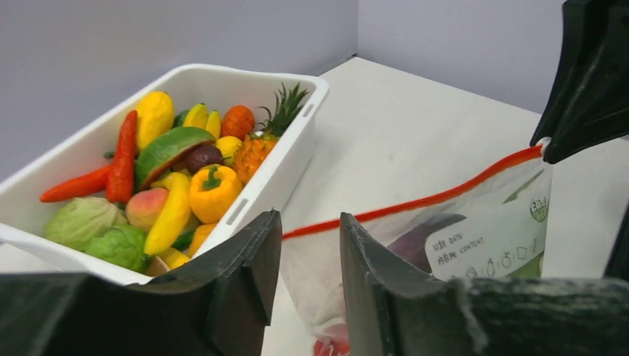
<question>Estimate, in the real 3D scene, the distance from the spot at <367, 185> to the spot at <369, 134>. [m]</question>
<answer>Estimated: 0.154m.</answer>
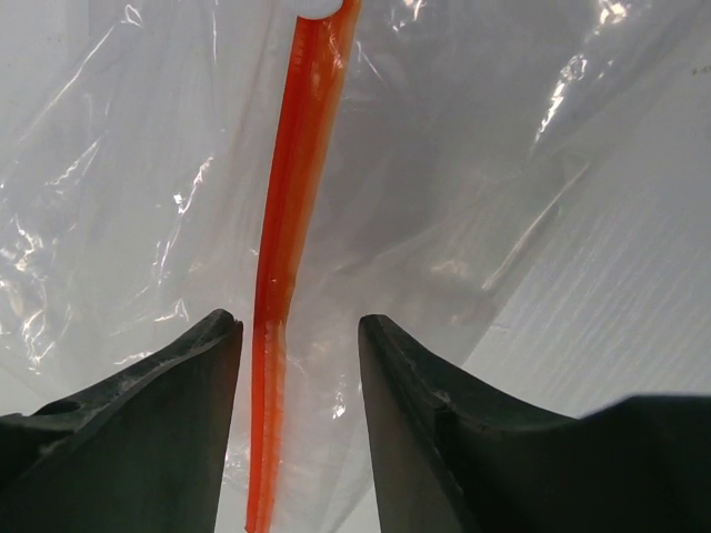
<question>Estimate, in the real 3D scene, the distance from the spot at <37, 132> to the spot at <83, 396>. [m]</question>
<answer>Estimated: 0.125m.</answer>
